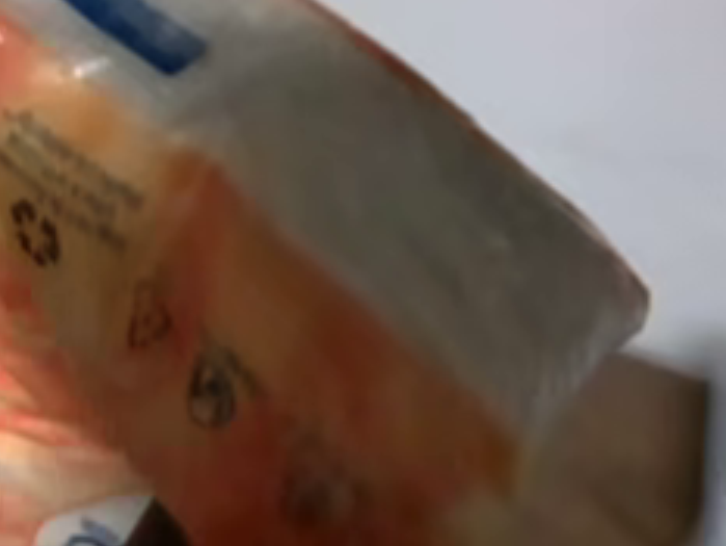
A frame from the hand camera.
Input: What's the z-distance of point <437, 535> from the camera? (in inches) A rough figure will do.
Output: 3 in
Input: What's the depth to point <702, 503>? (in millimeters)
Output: 575 mm
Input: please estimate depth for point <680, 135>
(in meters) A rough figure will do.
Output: 0.53 m
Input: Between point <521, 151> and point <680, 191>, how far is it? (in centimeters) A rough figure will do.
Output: 9 cm
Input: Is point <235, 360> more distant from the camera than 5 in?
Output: no
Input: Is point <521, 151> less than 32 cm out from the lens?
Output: no
